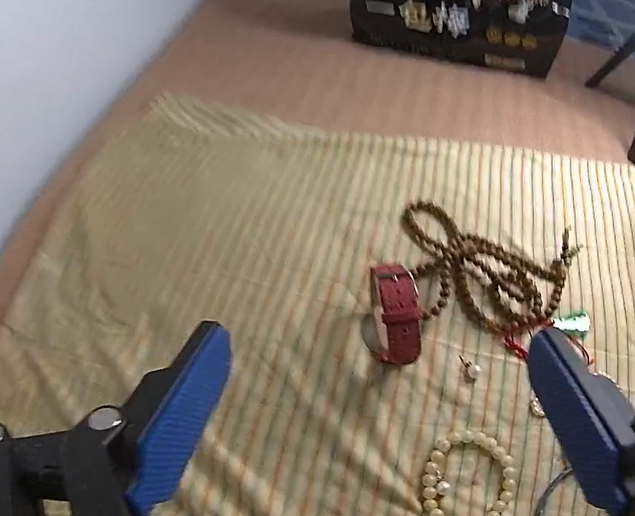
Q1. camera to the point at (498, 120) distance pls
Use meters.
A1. 0.381 m

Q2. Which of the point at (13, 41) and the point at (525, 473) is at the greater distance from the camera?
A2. the point at (13, 41)

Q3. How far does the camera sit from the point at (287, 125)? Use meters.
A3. 0.372 m

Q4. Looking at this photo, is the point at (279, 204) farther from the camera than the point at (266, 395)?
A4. yes

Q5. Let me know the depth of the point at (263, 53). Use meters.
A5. 0.445 m

